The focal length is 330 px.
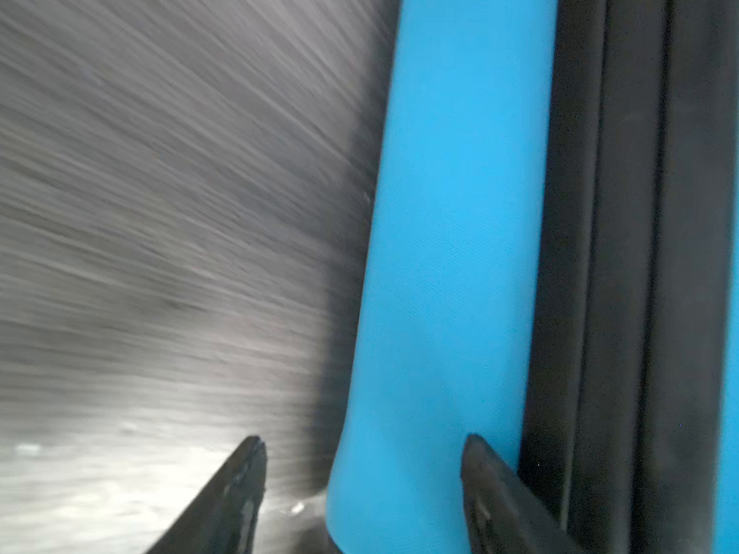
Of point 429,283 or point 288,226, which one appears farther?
point 288,226

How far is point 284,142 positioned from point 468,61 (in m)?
0.078

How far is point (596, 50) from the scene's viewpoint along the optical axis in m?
0.099

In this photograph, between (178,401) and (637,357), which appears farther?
(178,401)

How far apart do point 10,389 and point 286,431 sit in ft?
0.327

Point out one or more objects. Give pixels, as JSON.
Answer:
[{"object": "black zipper band", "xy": [631, 293]}]

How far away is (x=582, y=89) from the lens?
9.9cm

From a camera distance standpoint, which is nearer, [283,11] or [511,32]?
[511,32]

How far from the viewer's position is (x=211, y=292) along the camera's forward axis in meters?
0.127

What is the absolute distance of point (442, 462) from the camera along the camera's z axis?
0.335ft

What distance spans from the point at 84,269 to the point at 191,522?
0.264ft

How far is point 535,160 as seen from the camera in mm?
105

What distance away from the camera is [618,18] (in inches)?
3.81

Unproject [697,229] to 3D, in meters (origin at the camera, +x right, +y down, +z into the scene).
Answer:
(0.080, -0.011, 0.083)

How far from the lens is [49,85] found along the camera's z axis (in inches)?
3.51

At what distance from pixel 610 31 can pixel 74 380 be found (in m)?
0.190

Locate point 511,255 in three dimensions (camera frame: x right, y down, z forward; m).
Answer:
(0.044, -0.006, 0.103)

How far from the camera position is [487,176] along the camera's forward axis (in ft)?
0.361
